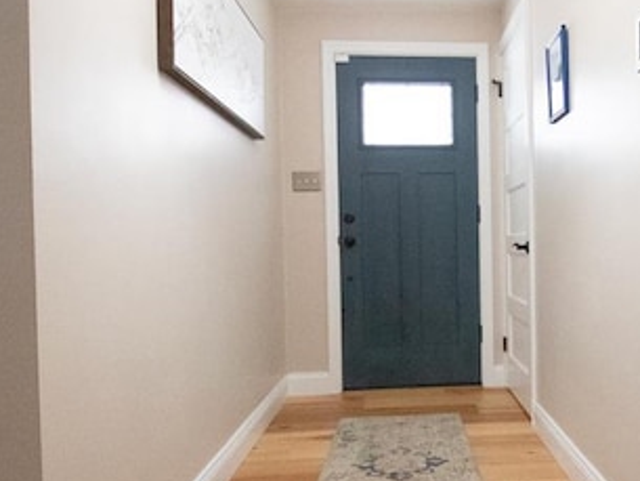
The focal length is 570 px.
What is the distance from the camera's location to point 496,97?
133 inches

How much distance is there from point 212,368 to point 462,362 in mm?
1806

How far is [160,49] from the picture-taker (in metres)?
1.78

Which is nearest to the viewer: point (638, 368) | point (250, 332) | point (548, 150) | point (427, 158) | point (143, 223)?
point (638, 368)

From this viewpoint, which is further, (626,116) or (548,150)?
(548,150)

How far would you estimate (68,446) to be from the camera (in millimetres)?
1289

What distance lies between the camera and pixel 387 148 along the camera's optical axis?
3.53 meters

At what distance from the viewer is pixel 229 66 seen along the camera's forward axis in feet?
7.94

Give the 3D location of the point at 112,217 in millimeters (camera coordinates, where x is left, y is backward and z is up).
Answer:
(464, -1495, 52)

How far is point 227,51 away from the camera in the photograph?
7.84 feet

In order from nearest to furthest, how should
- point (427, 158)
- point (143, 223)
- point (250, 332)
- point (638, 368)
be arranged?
1. point (638, 368)
2. point (143, 223)
3. point (250, 332)
4. point (427, 158)

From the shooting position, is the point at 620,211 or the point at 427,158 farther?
the point at 427,158

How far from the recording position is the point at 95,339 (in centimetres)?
141

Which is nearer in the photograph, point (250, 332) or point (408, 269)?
point (250, 332)

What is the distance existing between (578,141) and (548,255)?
0.61 meters

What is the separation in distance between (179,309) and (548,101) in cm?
160

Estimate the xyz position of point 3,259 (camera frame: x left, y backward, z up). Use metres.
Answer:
(0.56, -1.21, -0.04)

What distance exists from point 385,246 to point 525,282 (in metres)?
1.01

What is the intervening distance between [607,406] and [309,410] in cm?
195

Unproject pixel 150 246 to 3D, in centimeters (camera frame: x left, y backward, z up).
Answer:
(44, -170, -2)

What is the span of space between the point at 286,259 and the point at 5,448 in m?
2.45

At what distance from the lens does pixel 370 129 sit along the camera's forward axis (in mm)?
3563

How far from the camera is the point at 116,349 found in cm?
151
